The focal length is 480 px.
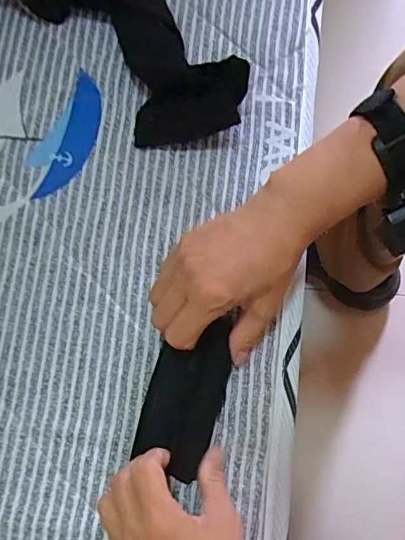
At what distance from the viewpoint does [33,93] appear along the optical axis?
0.439 meters

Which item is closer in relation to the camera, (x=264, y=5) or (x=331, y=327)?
(x=264, y=5)

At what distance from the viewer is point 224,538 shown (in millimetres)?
288

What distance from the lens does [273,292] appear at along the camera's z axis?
0.317 meters

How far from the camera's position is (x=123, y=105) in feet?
1.387

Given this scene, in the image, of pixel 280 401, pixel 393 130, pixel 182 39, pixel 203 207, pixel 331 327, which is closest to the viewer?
pixel 393 130

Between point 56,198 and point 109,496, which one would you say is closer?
point 109,496

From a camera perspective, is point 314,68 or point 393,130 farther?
point 314,68

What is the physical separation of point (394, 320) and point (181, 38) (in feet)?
1.849

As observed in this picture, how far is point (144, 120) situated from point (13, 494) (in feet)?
0.984

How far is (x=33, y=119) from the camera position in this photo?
432 millimetres

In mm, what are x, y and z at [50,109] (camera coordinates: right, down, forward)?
(-122, -130, 432)

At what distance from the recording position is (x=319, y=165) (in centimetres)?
31.7

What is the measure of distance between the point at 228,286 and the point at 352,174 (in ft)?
0.355

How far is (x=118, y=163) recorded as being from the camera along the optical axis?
16.14 inches

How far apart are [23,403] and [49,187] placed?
17.0 cm

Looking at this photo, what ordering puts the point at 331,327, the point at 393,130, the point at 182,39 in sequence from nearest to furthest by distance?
the point at 393,130
the point at 182,39
the point at 331,327

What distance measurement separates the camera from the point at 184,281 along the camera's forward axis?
0.315m

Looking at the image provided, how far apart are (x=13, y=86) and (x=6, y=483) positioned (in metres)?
0.320

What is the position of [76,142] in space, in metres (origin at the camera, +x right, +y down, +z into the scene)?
(-0.099, -0.101, 0.417)

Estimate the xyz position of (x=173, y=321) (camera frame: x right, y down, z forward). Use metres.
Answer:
(-0.018, 0.035, 0.319)

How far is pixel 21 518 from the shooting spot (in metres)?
0.334

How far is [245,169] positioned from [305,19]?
0.509 ft
